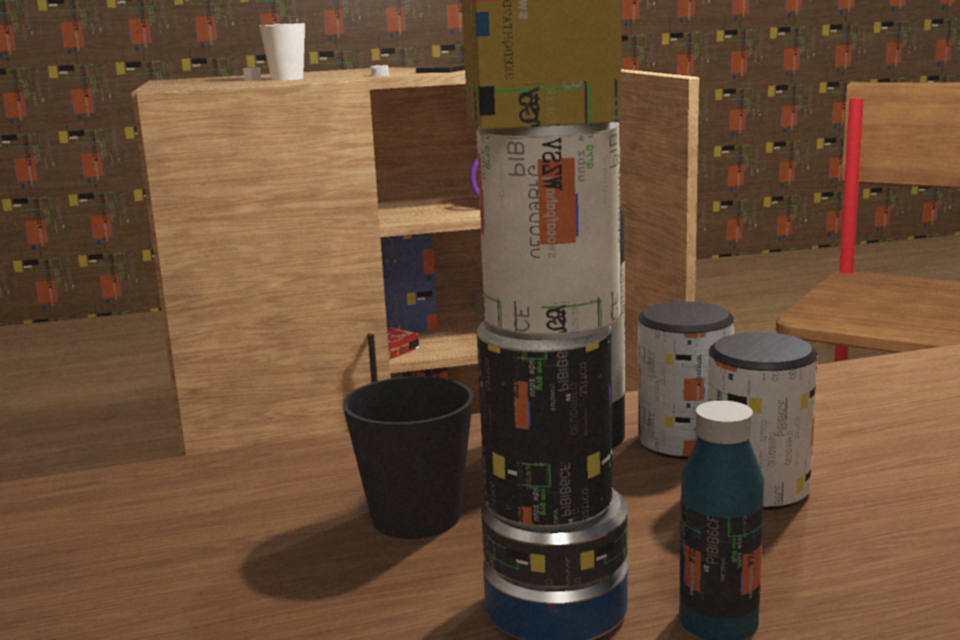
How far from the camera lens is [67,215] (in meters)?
3.690

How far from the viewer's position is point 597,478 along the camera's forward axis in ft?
1.885

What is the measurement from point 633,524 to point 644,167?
2.816 ft

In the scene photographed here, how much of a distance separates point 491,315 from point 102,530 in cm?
36.9

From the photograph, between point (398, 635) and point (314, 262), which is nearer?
point (398, 635)

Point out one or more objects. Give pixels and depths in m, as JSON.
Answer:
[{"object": "bottle", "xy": [721, 526], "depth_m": 0.567}]

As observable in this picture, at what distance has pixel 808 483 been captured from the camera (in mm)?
741

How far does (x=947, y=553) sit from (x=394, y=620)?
35.4 cm

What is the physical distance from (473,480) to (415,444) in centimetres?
12.8

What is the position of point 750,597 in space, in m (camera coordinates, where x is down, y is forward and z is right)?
(0.155, 0.584, 0.151)

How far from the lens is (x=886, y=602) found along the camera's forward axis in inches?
24.34

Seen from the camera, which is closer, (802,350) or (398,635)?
(398,635)

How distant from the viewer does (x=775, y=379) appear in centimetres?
70.1

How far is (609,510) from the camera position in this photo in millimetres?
595

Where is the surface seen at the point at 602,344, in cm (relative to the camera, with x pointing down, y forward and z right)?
(1.3, 55.7, 6.5)

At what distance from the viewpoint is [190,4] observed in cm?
358.1

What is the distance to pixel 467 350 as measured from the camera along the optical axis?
1.772 m

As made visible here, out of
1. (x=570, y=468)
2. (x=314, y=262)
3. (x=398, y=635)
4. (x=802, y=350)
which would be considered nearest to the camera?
(x=570, y=468)
